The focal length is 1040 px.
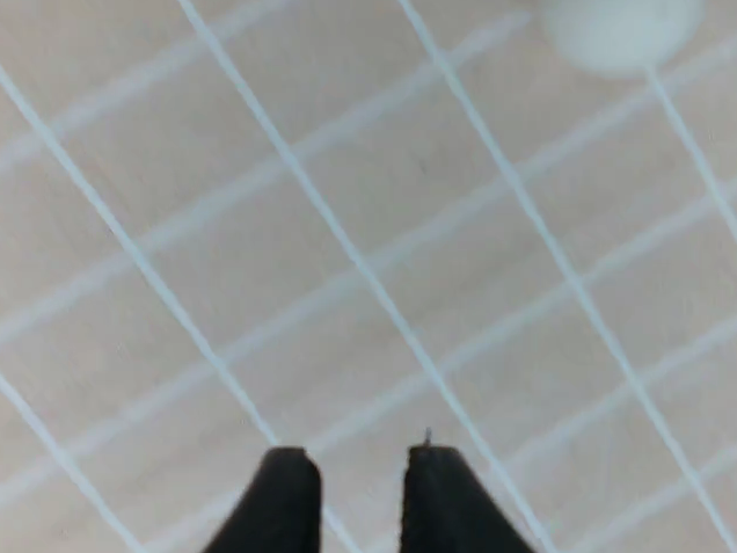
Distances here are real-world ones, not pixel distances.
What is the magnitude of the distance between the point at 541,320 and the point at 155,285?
0.354ft

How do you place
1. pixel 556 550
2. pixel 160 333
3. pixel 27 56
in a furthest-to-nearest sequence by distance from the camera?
1. pixel 556 550
2. pixel 160 333
3. pixel 27 56

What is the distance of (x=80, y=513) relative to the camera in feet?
0.919

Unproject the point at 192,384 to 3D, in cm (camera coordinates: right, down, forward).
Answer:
(-4.7, 2.9, 27.9)

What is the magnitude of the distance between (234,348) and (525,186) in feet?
0.297

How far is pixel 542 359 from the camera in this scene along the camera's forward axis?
11.79 inches

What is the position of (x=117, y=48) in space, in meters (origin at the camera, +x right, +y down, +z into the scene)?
(-0.062, -0.057, 0.257)

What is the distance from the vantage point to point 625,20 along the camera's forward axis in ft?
0.807

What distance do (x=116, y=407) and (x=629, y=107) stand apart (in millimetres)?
160

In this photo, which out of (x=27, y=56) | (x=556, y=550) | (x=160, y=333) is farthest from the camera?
(x=556, y=550)

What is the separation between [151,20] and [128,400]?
99 millimetres

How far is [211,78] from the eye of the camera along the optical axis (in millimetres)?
263

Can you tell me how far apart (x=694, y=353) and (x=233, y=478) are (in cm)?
13.8

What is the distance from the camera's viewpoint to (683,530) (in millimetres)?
324

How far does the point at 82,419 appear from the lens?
275 mm

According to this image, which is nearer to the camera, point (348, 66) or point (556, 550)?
point (348, 66)

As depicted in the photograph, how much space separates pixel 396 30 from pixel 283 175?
0.048 meters

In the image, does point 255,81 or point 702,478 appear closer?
point 255,81

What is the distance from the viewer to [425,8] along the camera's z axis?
271 mm

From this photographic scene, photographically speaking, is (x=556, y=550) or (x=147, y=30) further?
(x=556, y=550)

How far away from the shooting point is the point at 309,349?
0.284 metres

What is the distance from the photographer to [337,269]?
0.281 m

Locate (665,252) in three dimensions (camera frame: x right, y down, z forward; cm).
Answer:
(8.4, -0.7, 30.0)
